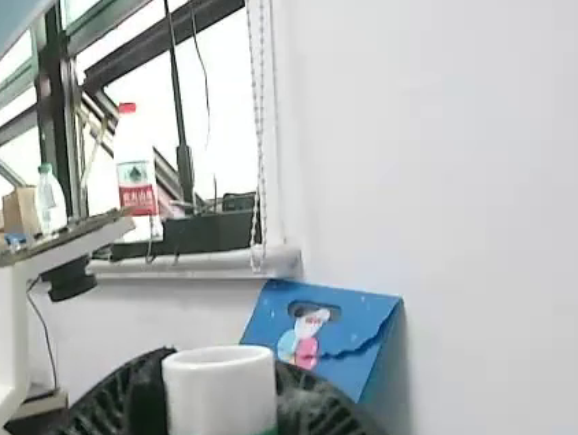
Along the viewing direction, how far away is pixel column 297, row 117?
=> 68.5cm
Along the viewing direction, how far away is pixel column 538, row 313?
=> 49.0cm
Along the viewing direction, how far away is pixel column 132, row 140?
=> 99.7cm
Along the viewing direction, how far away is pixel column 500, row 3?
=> 51.4cm
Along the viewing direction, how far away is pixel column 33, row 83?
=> 164.8cm
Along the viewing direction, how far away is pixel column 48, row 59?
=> 156.9cm
